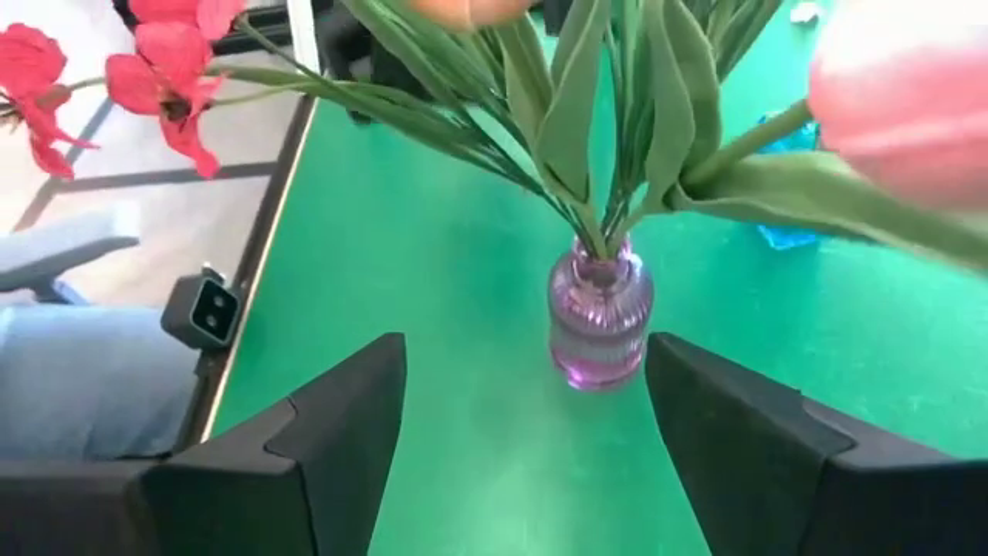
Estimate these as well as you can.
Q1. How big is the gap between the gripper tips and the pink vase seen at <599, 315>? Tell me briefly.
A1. Roughly 17.0 centimetres.

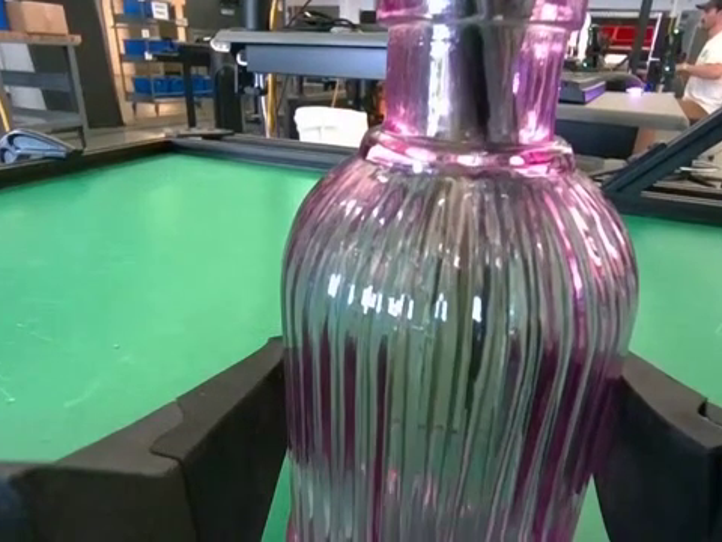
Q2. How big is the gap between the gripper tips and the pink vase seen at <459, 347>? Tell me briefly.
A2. Roughly 3.9 centimetres.

